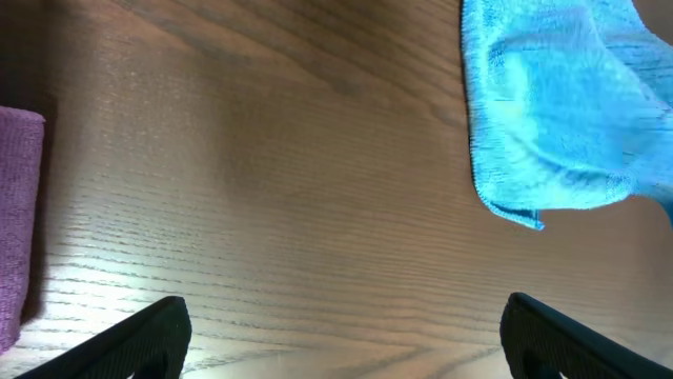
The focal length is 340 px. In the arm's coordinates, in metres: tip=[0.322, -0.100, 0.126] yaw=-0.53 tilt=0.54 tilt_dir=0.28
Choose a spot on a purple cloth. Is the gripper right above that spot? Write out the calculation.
Purple cloth: at (22, 131)
Going straight down, the gripper lands at: (257, 227)
Error right in the image ≈ -0.110 m
Error up in the image ≈ 0.056 m
Image right, in the arm's axes = (cos(yaw), sin(yaw)) = (cos(-0.53), sin(-0.53)) = (0.863, -0.506)
Image up, in the arm's axes = (-sin(yaw), cos(yaw)) = (0.506, 0.863)
Move = error right × image right + error up × image up = -0.110 × (0.863, -0.506) + 0.056 × (0.506, 0.863) = (-0.067, 0.104) m
New position = tip + move = (0.322, -0.100) + (-0.067, 0.104) = (0.255, 0.004) m
Distance to move = √((-0.067)² + 0.104²) = 0.124 m
Lined up (within 0.02 m)? 0.124 ≥ 0.02, so no
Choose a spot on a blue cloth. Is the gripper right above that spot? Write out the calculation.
Blue cloth: at (569, 64)
Going straight down, the gripper lands at: (257, 227)
Error right in the image ≈ 0.258 m
Error up in the image ≈ 0.128 m
Image right, in the arm's axes = (cos(yaw), sin(yaw)) = (cos(-0.53), sin(-0.53)) = (0.863, -0.506)
Image up, in the arm's axes = (-sin(yaw), cos(yaw)) = (0.506, 0.863)
Move = error right × image right + error up × image up = 0.258 × (0.863, -0.506) + 0.128 × (0.506, 0.863) = (0.287, -0.020) m
New position = tip + move = (0.322, -0.100) + (0.287, -0.020) = (0.609, -0.120) m
Distance to move = √(0.287² + (-0.020)²) = 0.288 m
Lined up (within 0.02 m)? 0.288 ≥ 0.02, so no
